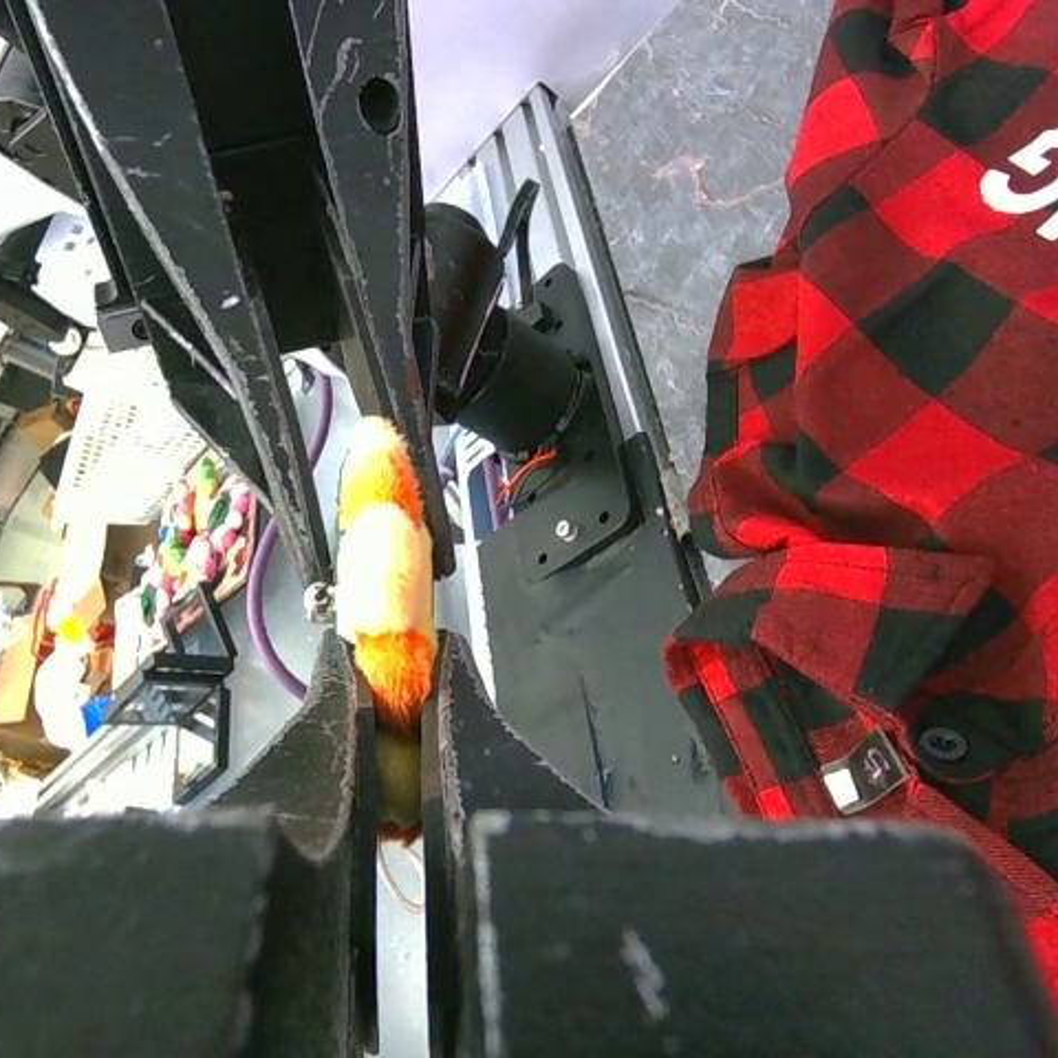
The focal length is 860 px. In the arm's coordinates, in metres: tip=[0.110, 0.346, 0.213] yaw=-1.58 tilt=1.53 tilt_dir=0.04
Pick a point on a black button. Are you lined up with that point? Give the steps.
Black button: pixel (942, 743)
Going straight down, the gripper lands at: (912, 856)
Error right in the picture ≈ 0.024 m
Error up in the picture ≈ 0.023 m
Picture right, in the arm's axes = (cos(yaw), sin(yaw)) = (cos(-1.58), sin(-1.58)) = (-0.009, -1.000)
Picture up, in the arm's axes = (-sin(yaw), cos(yaw)) = (1.000, -0.009)
Move = error right × picture right + error up × picture up = 0.024 × (-0.009, -1.000) + 0.023 × (1.000, -0.009) = (0.023, -0.024) m
New position = tip + move = (0.110, 0.346) + (0.023, -0.024) = (0.133, 0.322) m
Length of the move = √(0.023² + (-0.024)²) = 0.033 m
Lined up (within 0.02 m)? 0.033 ≥ 0.02, so no
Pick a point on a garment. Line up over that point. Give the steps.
Garment: pixel (918, 419)
Going straight down, the gripper lands at: (912, 856)
Error right in the picture ≈ 0.054 m
Error up in the picture ≈ 0.130 m
Picture right, in the arm's axes = (cos(yaw), sin(yaw)) = (cos(-1.58), sin(-1.58)) = (-0.009, -1.000)
Picture up, in the arm's axes = (-sin(yaw), cos(yaw)) = (1.000, -0.009)
Move = error right × picture right + error up × picture up = 0.054 × (-0.009, -1.000) + 0.130 × (1.000, -0.009) = (0.130, -0.055) m
New position = tip + move = (0.110, 0.346) + (0.130, -0.055) = (0.240, 0.291) m
Length of the move = √(0.130² + (-0.055)²) = 0.141 m
Lined up before moving (within 0.02 m)? 0.141 ≥ 0.02, so no
